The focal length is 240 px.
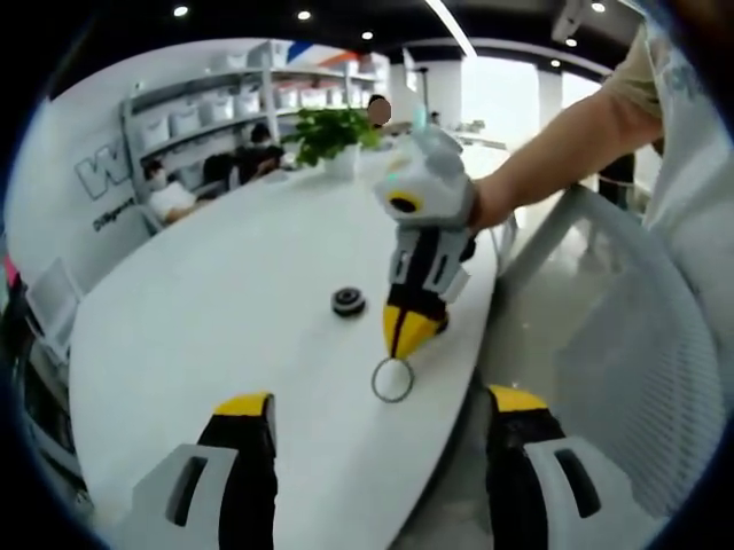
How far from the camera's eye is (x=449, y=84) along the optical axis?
3760 mm

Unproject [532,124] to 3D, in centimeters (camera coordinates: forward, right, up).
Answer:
(342.8, 322.5, 322.2)

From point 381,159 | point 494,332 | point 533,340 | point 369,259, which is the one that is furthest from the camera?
point 381,159

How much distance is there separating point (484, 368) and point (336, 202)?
1.874 feet

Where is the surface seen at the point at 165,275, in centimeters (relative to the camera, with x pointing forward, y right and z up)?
(43.8, -51.8, 1.5)

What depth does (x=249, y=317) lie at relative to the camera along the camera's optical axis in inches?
12.30

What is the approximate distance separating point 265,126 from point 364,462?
235.9 centimetres

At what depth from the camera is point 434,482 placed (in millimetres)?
153

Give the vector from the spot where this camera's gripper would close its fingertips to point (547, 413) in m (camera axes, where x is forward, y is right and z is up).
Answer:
(-0.045, 0.068, 0.004)

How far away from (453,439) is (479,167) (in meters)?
1.09

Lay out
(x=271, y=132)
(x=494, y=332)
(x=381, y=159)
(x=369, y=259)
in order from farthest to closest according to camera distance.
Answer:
(x=271, y=132)
(x=381, y=159)
(x=369, y=259)
(x=494, y=332)

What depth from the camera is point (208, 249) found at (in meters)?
0.51

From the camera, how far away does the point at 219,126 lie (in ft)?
4.96

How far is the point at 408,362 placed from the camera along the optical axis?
0.808ft

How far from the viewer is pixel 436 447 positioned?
0.562 feet

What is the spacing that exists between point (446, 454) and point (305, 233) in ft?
1.57

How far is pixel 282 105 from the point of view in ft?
6.76

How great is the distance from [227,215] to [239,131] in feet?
7.33

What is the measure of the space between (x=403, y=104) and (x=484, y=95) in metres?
1.77

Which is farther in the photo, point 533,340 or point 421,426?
point 533,340

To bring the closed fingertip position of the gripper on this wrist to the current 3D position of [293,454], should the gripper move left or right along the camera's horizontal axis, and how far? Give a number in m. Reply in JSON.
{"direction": "left", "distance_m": 0.078}

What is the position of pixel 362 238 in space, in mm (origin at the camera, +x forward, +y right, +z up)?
(464, -23, 82)

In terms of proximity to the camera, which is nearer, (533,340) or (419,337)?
(419,337)

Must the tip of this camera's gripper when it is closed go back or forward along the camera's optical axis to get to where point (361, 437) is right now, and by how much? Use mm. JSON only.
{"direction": "forward", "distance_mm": 70}

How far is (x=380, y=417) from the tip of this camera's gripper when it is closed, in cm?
10.8

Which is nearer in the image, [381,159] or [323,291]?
[323,291]

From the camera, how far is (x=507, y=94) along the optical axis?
3.33 meters
